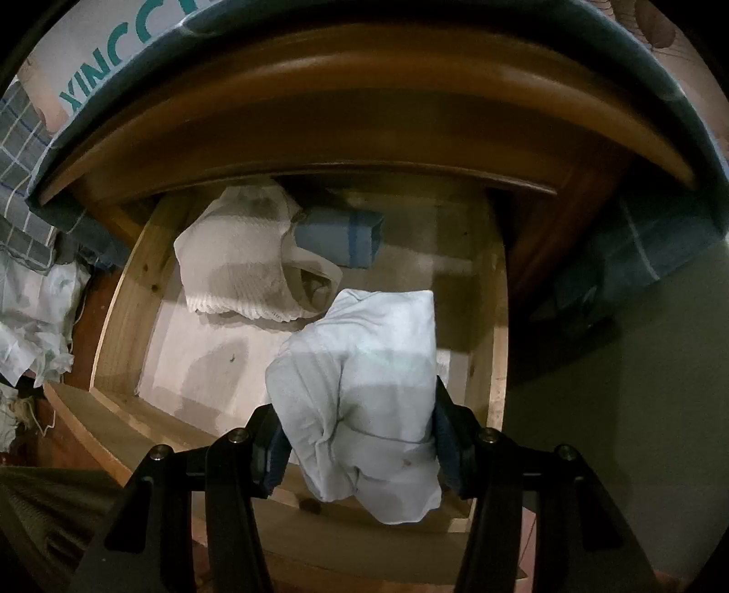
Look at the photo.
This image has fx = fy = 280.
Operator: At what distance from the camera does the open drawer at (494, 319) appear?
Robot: 16.7 centimetres
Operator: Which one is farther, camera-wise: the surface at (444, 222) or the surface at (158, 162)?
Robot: the surface at (444, 222)
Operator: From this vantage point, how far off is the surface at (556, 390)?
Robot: 20.2 centimetres
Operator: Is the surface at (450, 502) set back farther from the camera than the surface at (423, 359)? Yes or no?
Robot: yes
